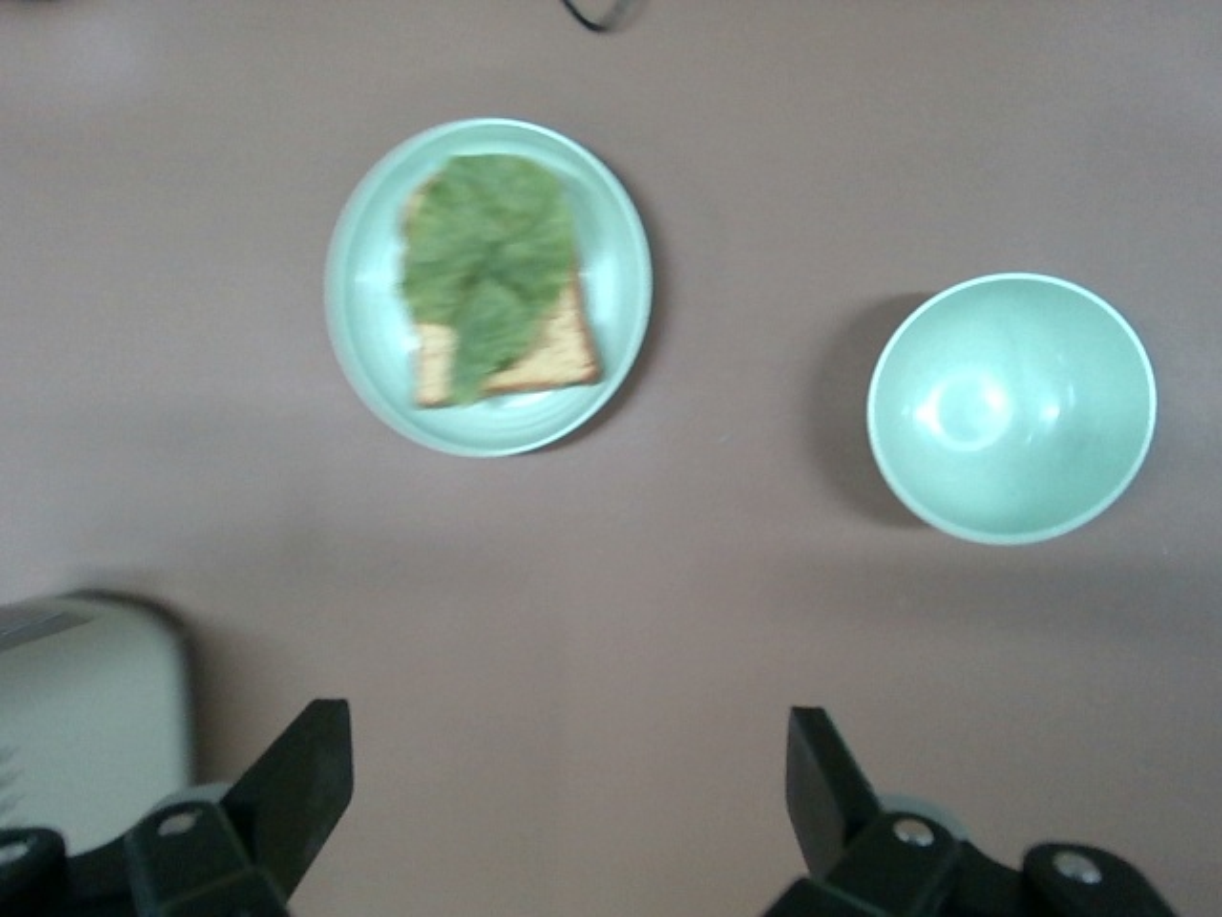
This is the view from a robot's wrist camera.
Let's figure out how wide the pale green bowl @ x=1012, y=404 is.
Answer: ~137mm
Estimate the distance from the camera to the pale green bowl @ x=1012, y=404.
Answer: ~406mm
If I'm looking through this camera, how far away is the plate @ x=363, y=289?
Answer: ~463mm
